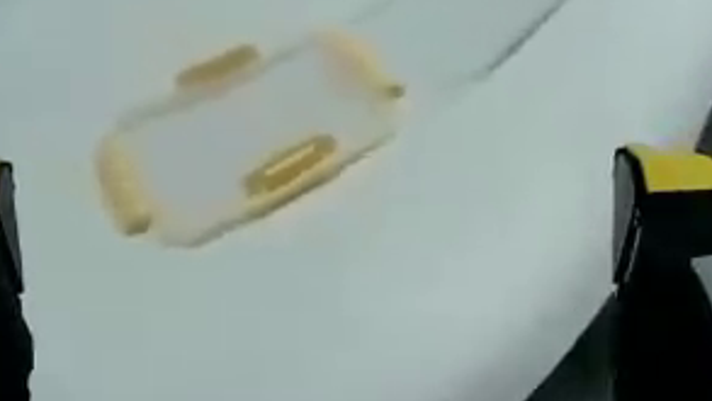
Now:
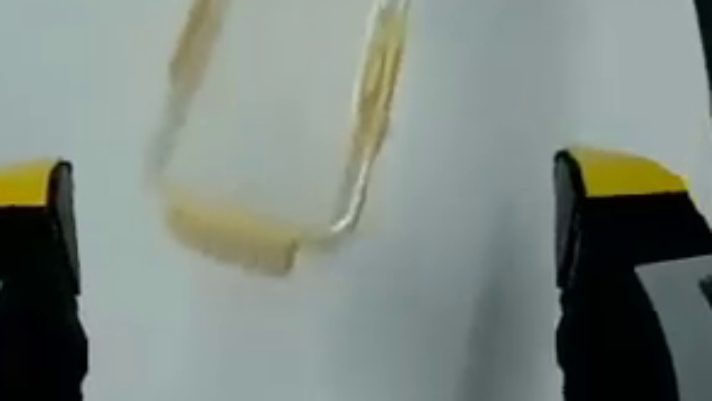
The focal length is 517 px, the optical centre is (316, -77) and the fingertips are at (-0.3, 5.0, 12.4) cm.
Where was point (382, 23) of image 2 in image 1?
[320, 143]
